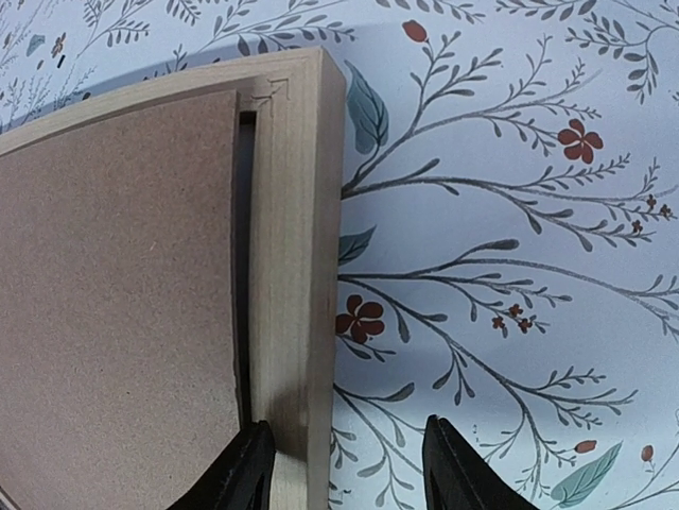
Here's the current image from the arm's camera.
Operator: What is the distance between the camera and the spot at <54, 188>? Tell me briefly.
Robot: The spot at <54, 188> lies at roughly 0.111m from the camera.
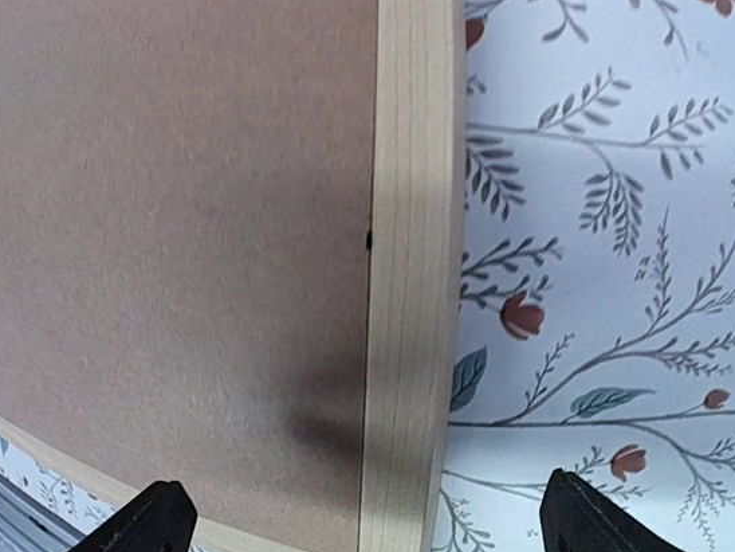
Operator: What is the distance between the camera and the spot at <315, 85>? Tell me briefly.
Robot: The spot at <315, 85> lies at roughly 0.110m from the camera.
